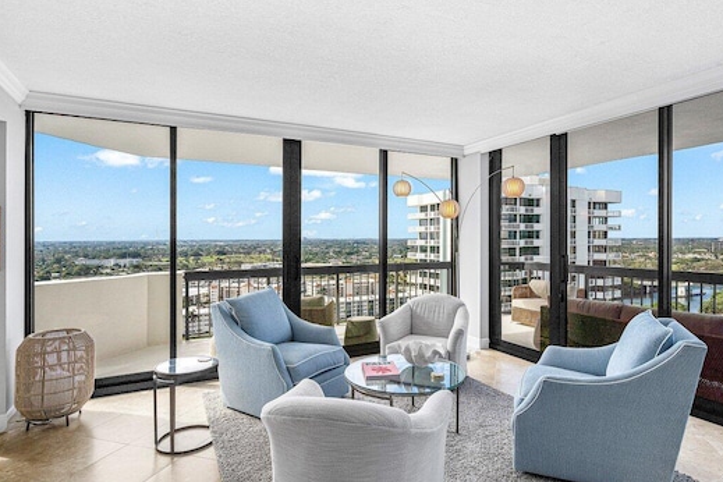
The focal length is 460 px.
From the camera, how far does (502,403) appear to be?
12.6 ft

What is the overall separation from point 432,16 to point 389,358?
2548mm

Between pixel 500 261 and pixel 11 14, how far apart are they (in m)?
4.92

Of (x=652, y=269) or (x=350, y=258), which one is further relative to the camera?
(x=350, y=258)

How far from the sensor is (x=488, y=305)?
579cm

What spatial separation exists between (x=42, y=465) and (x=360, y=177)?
3.88 meters

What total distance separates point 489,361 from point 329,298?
196cm

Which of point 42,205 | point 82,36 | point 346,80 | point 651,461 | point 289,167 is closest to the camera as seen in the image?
point 651,461

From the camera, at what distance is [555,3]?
2.27 meters

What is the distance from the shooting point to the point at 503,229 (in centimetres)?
557

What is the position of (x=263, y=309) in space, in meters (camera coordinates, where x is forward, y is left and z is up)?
(4.08, 0.84, -0.60)

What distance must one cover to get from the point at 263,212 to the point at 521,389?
321 cm

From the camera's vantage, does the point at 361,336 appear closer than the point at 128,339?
No

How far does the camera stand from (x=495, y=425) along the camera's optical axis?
3396 mm

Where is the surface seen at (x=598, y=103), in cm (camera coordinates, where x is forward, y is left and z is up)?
(403, -214, 124)

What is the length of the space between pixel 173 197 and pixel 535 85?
3473 millimetres

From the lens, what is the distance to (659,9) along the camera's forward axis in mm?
2297

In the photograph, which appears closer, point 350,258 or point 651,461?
point 651,461

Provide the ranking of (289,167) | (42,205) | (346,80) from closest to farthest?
(346,80) → (42,205) → (289,167)

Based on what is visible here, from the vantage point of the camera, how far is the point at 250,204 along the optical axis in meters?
4.99

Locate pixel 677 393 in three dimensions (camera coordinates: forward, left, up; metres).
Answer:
(2.29, -1.62, -0.78)

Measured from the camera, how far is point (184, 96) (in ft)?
13.1

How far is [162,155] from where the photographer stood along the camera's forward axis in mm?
4614
